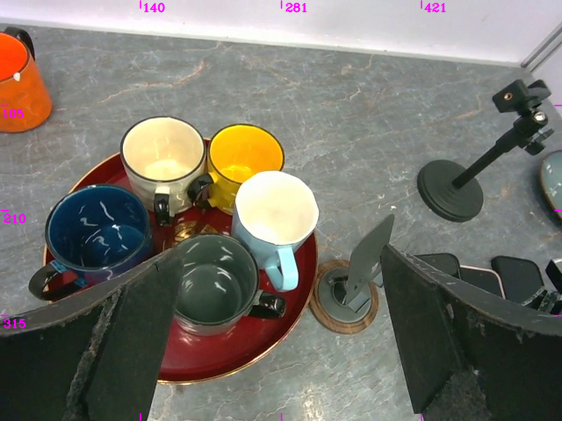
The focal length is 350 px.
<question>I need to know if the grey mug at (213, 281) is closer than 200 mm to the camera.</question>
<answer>No</answer>
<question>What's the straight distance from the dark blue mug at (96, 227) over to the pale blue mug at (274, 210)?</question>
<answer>191 mm</answer>
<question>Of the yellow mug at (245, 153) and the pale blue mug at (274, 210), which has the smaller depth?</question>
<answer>The pale blue mug</answer>
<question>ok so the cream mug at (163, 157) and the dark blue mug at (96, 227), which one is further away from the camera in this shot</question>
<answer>The cream mug</answer>
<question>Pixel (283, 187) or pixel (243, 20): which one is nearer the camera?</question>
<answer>Pixel (283, 187)</answer>
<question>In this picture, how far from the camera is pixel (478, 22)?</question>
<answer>712 mm</answer>
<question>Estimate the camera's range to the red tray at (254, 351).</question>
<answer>368 mm</answer>
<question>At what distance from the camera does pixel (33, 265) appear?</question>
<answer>370 mm</answer>
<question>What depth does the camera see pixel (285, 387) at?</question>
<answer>370 mm</answer>
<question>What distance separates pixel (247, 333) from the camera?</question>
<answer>380 mm</answer>
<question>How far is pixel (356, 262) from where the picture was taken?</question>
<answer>322 mm</answer>
